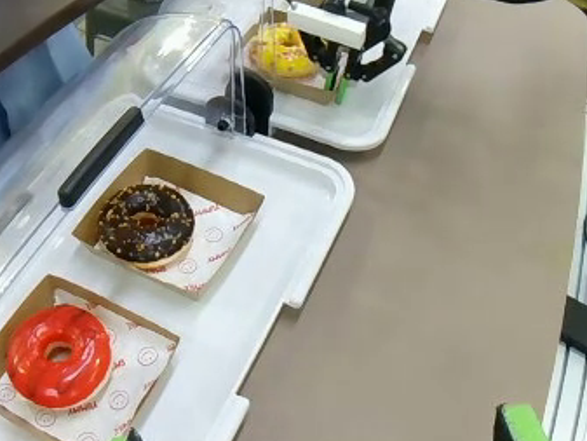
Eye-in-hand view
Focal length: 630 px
distance from camera to the point at <307, 276> (cm) = 56.7
the point at <159, 366> camera depth (cm) = 52.0
shallower of the point at <262, 420> and the point at <18, 161> = point at <18, 161>
camera-to-point at <133, 61> distance (cm) = 50.0
the point at <441, 122> depth (cm) = 75.3
